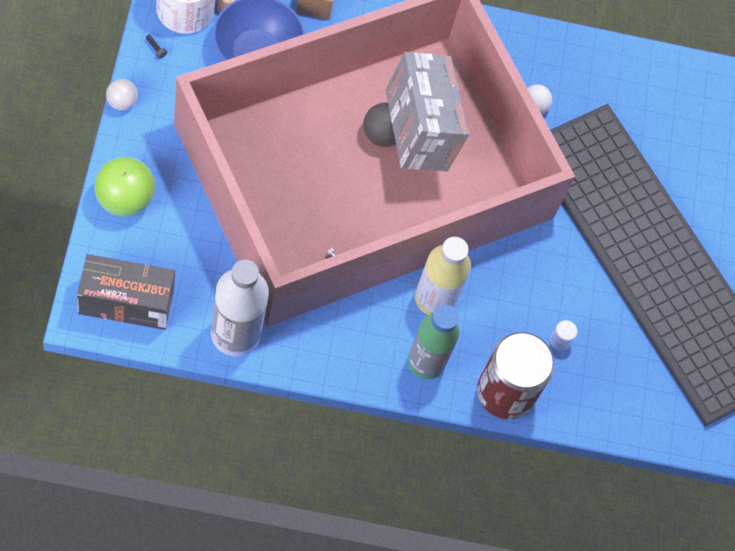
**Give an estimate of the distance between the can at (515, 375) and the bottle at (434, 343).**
0.10 m

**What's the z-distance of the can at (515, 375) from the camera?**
2.07 m

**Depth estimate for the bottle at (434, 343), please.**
2.08 m

